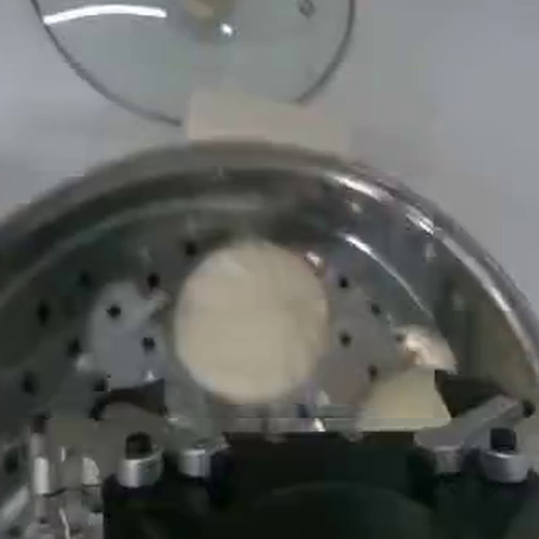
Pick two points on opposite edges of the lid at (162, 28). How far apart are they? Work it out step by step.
Actual size ≈ 26.0 cm
Endpoints: (47, 28), (350, 28)
Apparent size = 350 - 47 = 303 px
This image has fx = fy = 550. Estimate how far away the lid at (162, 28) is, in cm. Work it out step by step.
Depth = focal length × actual size / apparent size = 550 × 26.0 / 303 = 47.2 cm
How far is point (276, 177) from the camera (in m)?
0.246
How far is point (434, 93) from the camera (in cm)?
50.9
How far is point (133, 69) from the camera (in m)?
0.444
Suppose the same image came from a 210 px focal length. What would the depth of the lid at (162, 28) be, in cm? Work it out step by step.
Depth = focal length × actual size / apparent size = 210 × 26.0 / 303 = 18.0 cm
